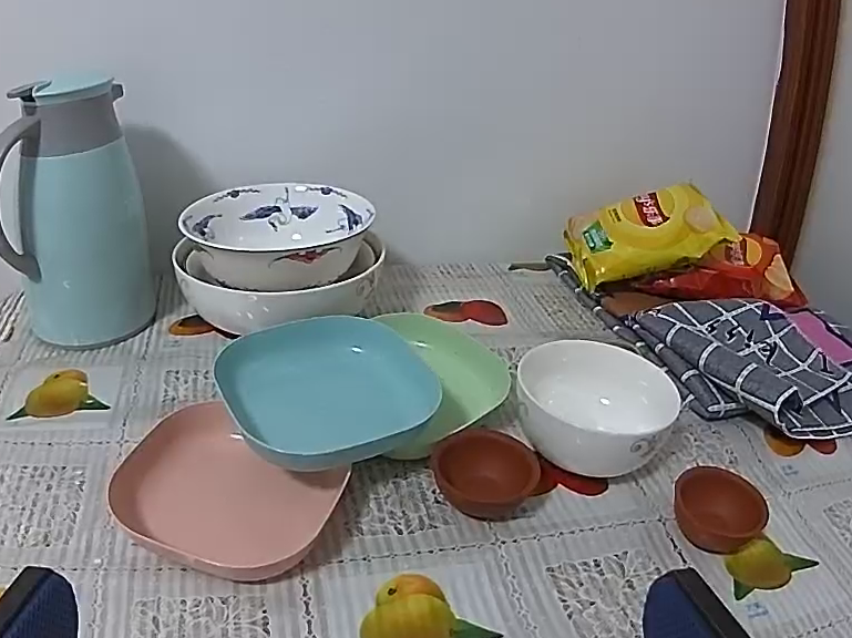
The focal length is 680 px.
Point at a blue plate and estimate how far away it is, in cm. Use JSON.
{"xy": [320, 392], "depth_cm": 47.7}
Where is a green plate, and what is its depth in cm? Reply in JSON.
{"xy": [474, 377], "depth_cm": 52.9}
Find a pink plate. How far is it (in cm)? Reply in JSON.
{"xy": [197, 497], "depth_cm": 42.8}
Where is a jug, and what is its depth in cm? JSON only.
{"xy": [81, 263], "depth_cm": 54.8}
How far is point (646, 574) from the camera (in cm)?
38.8
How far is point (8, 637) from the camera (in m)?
0.082
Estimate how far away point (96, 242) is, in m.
0.546
